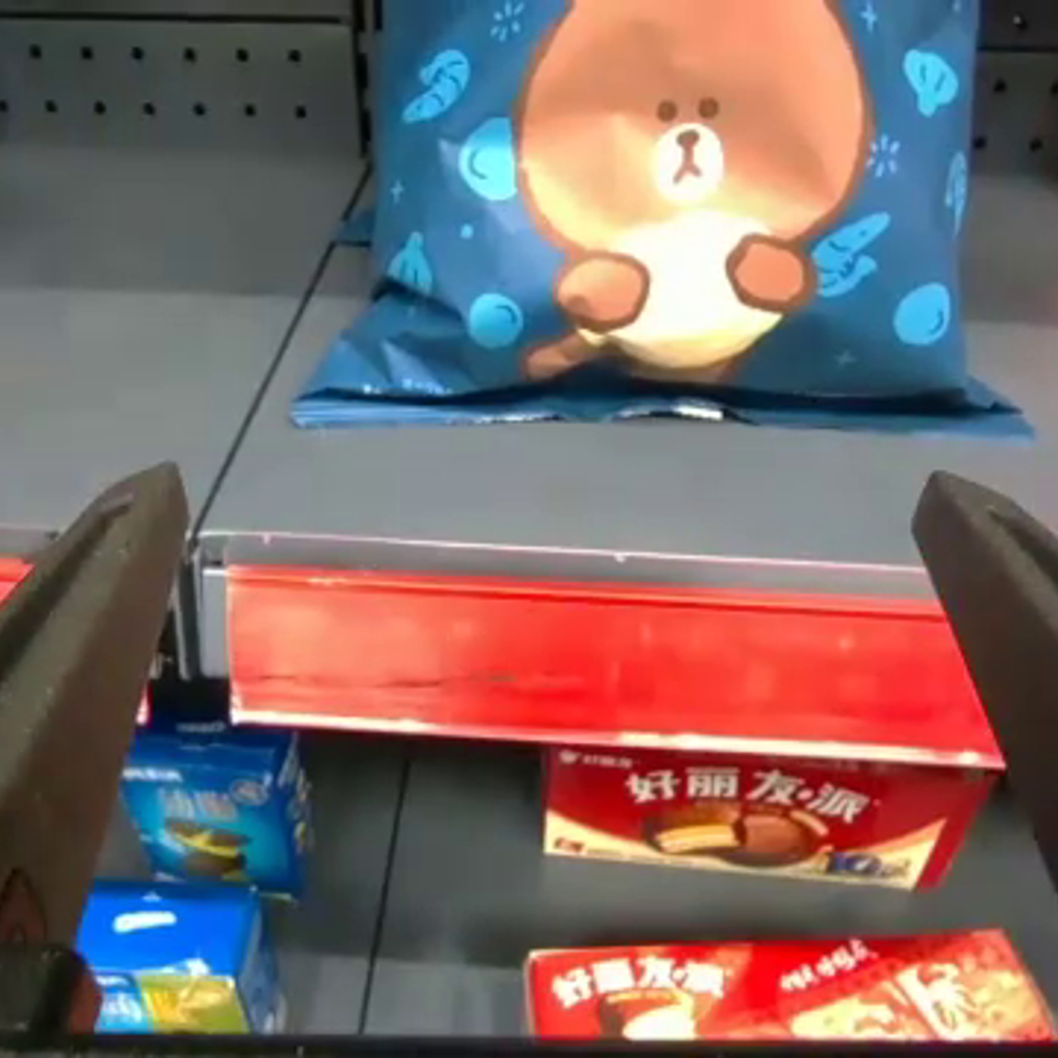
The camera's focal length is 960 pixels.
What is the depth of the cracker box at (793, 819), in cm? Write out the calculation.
Physical size ~ 24.2 cm
Opposite edges: (547, 804), (964, 830)
Size in the image = sqrt((964 - 547)**2 + (830 - 804)**2) = 418 px
Depth = focal length * physical size / size in the image = 960 * 24.2 / 418 = 55.6 cm
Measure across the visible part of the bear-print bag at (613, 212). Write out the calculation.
Physical size ~ 16.0 cm
Opposite edges: (376, 210), (961, 215)
Size in the image = sqrt((961 - 376)**2 + (215 - 210)**2) = 585 px
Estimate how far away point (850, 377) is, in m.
0.271
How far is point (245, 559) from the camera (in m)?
0.246
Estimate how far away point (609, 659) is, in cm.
23.3
